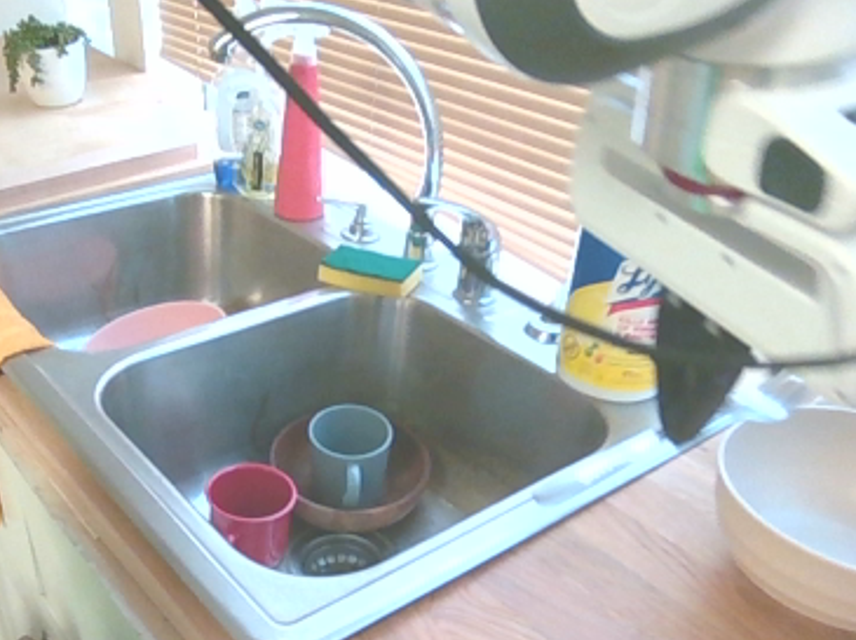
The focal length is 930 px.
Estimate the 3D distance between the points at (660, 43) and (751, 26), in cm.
5.9
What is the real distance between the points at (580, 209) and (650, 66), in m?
0.19
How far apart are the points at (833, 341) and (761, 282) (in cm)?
4.1
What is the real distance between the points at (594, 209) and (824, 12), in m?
0.17
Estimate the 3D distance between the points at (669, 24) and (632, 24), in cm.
1.3
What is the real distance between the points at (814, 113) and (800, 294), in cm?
7.2
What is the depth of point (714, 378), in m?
0.45
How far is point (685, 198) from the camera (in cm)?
41.9
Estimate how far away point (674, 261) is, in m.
0.44
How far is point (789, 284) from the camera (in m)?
0.38
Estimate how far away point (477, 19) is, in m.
0.30
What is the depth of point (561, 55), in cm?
29.8
